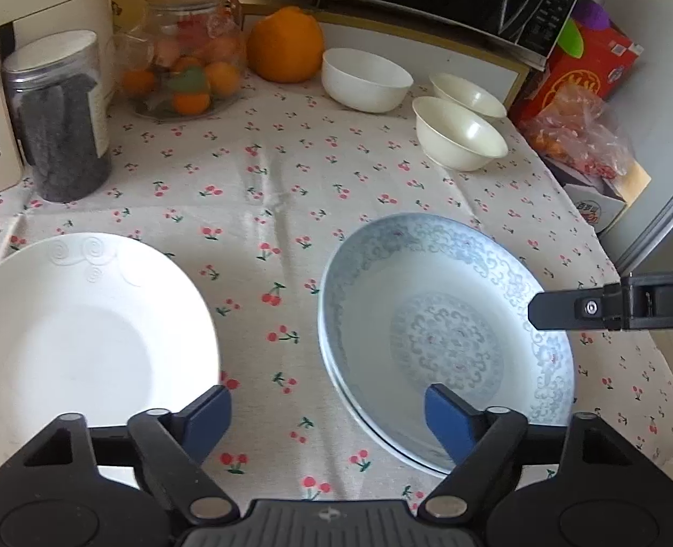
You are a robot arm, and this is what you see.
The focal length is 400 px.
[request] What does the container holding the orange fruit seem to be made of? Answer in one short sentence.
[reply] It seems to be made of clear glass.
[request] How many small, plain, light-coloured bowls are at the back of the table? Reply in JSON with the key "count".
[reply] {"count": 3}
[request] What distance separates the white plate @ (74,346) from the camera? Reply in plain English.
[reply] Around 191 mm.
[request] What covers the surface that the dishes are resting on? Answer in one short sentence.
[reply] The dishes rest on a pale tablecloth printed with small red cherries.
[request] Please tell me the depth of the spot at (377,389) as seen from the camera. Reply in plain English.
[reply] About 207 mm.
